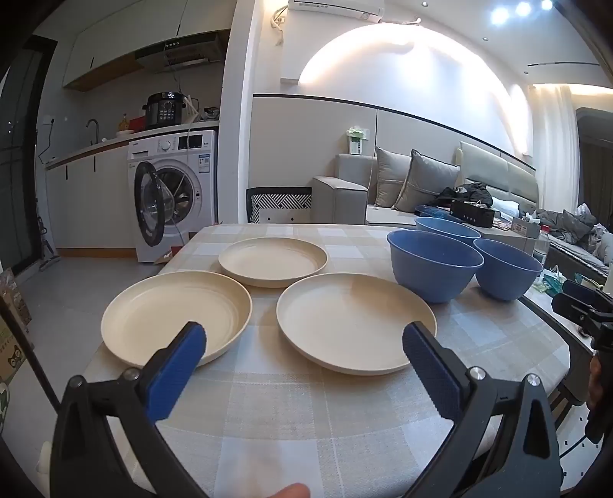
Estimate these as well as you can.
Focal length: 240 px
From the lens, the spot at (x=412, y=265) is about 0.3 m away.
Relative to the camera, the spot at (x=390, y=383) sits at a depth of 0.2 m.
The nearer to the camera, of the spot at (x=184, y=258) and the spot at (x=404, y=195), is the spot at (x=184, y=258).
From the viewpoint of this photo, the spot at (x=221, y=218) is 1.4 m away.
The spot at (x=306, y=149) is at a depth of 1.8 m.
